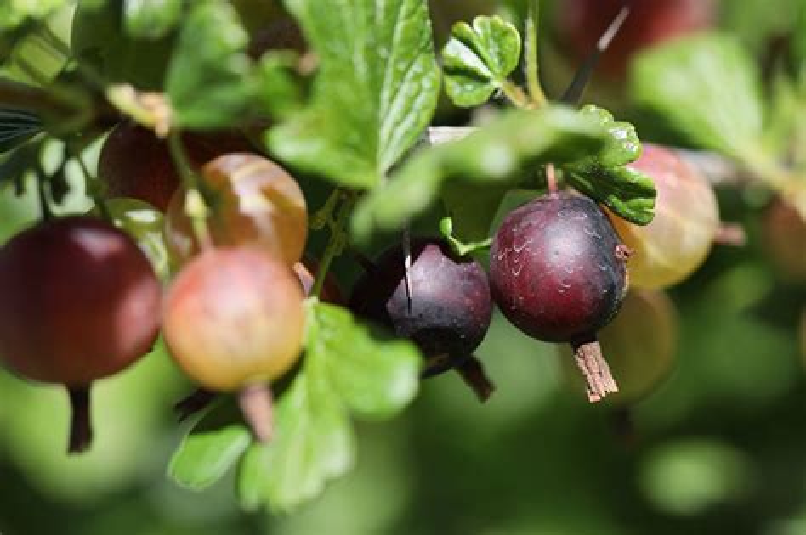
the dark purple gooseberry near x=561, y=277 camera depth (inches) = 8.3
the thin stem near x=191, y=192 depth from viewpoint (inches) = 7.9
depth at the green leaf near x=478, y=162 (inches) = 7.3
